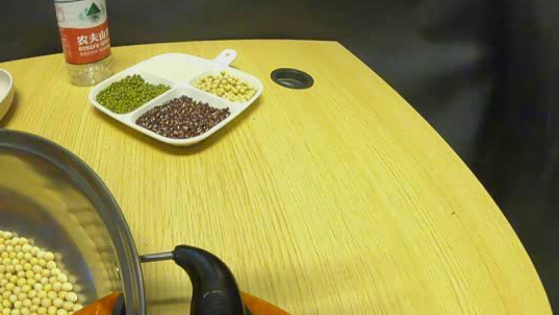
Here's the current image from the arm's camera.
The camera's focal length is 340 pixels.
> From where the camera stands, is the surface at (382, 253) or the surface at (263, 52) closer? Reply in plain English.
The surface at (382, 253) is the nearer one.
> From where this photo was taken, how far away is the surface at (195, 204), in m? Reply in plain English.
Roughly 0.239 m.
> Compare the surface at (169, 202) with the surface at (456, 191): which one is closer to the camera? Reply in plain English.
The surface at (169, 202), I think.
